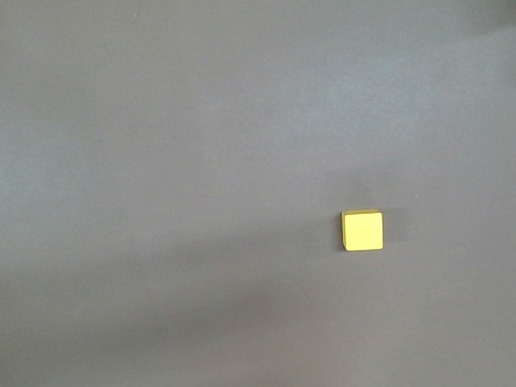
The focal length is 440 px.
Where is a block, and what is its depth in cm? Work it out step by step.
Location: (362, 230)
Edges: (341, 231), (383, 229)
Size in the image = sqrt((383 - 341)**2 + (231 - 229)**2) = 42 px
Real size ~ 5.6 cm
Distance = focal length * real size / size in the image = 440 * 5.6 / 42 = 58.7 cm
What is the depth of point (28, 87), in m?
0.602
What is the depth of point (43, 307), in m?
0.665
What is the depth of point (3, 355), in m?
0.681
